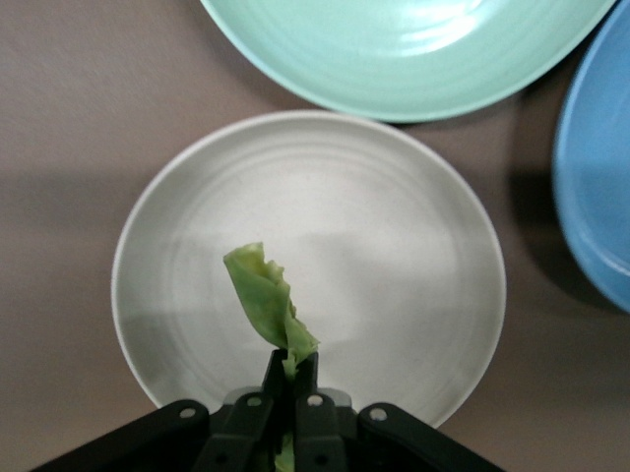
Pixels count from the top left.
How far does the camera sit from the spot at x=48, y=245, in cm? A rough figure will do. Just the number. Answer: 21
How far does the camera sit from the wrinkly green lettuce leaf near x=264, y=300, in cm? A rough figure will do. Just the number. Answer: 14
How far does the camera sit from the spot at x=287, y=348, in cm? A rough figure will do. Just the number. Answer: 15
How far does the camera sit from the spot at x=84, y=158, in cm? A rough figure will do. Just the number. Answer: 19
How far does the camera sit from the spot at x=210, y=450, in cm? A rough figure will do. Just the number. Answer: 9
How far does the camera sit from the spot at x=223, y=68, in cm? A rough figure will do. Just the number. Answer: 18
